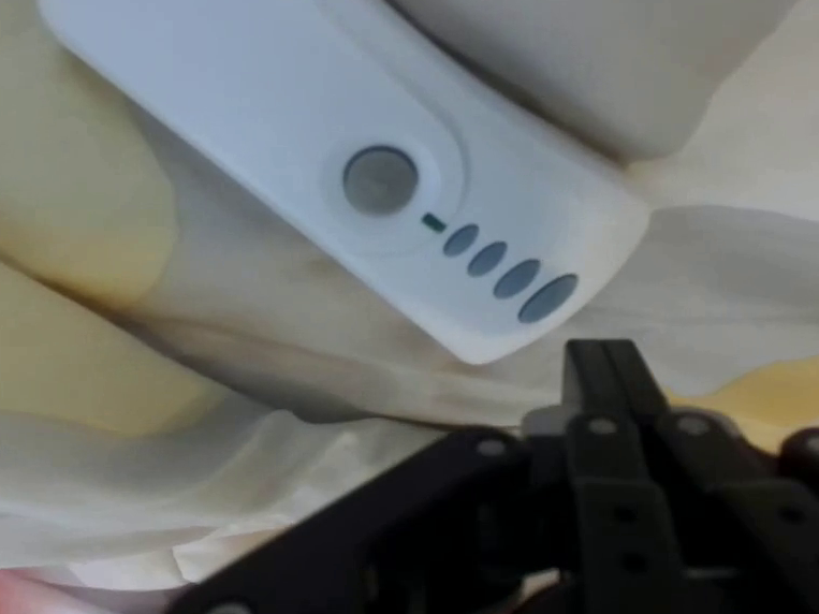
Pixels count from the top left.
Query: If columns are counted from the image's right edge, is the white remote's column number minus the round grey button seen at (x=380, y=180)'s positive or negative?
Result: Positive.
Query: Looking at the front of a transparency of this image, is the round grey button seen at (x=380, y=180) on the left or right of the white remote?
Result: Right.
